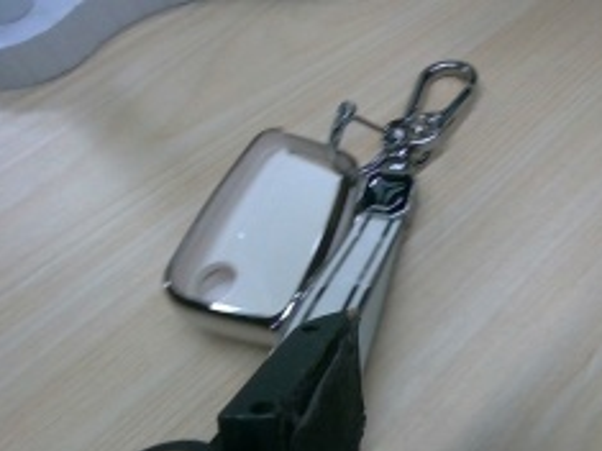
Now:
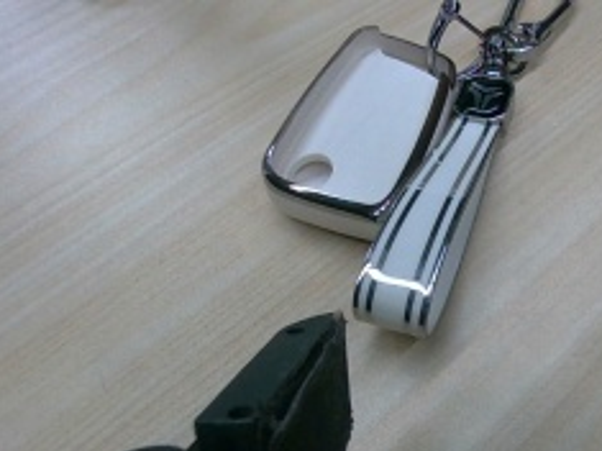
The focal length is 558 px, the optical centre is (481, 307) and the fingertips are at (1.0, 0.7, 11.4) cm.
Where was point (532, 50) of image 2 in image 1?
[435, 139]
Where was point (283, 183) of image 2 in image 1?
[184, 297]
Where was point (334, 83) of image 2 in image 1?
[239, 186]
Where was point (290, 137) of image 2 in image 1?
[195, 245]
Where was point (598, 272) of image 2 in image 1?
[500, 364]
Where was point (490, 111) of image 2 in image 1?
[392, 206]
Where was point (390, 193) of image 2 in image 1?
[291, 299]
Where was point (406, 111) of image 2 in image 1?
[308, 212]
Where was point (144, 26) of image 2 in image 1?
[54, 131]
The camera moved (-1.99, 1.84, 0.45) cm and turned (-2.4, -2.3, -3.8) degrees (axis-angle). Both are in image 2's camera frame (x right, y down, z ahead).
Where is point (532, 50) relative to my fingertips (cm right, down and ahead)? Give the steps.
In image 1: (435, 139)
Lens distortion: small
Corrected for the turn = (435, 139) rotated by (2.4, 2.3, 3.8) degrees = (469, 112)
Disparity in x = 469 - 532 = -63 px
Pixels from centre = 469 - 481 = -12 px
Depth = (focal length * move right - pixels from centre * move ahead) / disparity = (558 * (-1.99) - (-12) * 0.45) / (-63) = (-1110.42 - (-5.4)) / (-63) = -1105.02 / (-63) = 17.5 cm
Right of the camera = (x - centre x) * depth / focal length = (532 - 481) * 17.5 / 558 = 1.6 cm
Down from the camera = (y - centre y) * depth / focal length = (50 - 307) * 17.5 / 558 = -8.1 cm
From the fingertips = (right, down, depth) - fingertips = (1.6, -8.1, 17.5) - (1.0, 0.7, 11.4) = (0.6, -8.8, 6.1) cm
Between the fingers? no
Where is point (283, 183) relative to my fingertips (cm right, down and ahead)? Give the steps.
In image 1: (184, 297)
Lens distortion: small
Corrected for the turn = (184, 297) rotated by (2.4, 2.3, 3.8) degrees = (214, 255)
Disparity in y = 255 - 183 = 72 px
Pixels from centre = 255 - 307 = -52 px
Depth = (focal length * move down - pixels from centre * move ahead) / disparity = (558 * 1.84 - (-52) * 0.45) / 72 = (1026.72 - (-23.4)) / 72 = 1050.12 / 72 = 14.6 cm
Right of the camera = (x - centre x) * depth / focal length = (283 - 481) * 14.6 / 558 = -5.2 cm
Down from the camera = (y - centre y) * depth / focal length = (183 - 307) * 14.6 / 558 = -3.2 cm
From the fingertips = (right, down, depth) - fingertips = (-5.2, -3.2, 14.6) - (1.0, 0.7, 11.4) = (-6.2, -3.9, 3.2) cm
Between the fingers? no
